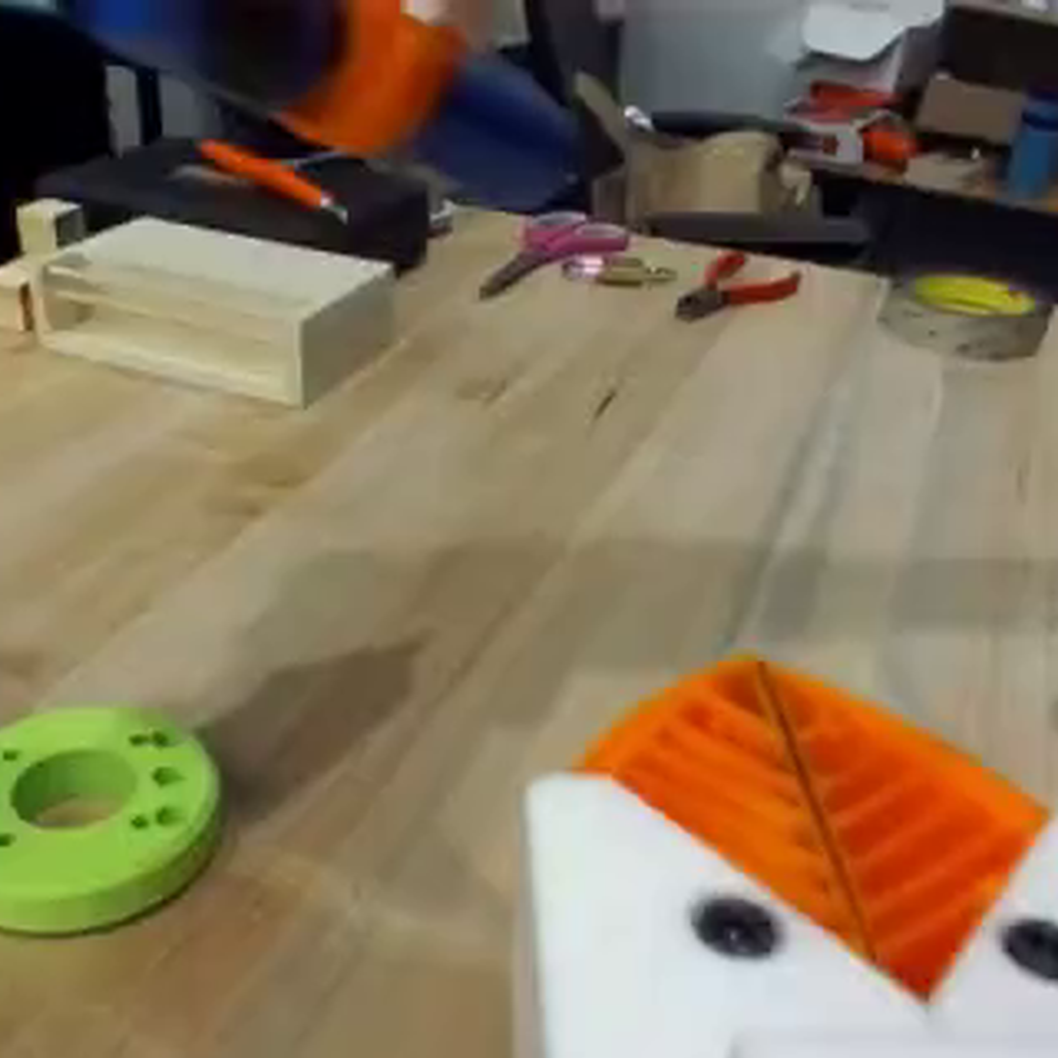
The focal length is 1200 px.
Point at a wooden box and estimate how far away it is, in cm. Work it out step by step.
Pixel: (209, 305)
Endpoints: (38, 277), (385, 344)
Size in pixels = sqrt((385 - 38)^2 + (344 - 277)^2) = 353 px
Physical size ≈ 20.9 cm
Distance from the camera = focal length * physical size / size in pixels = 1200 * 20.9 / 353 = 71.0 cm
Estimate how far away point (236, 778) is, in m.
0.415
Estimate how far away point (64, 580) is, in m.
0.514
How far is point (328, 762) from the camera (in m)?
0.424
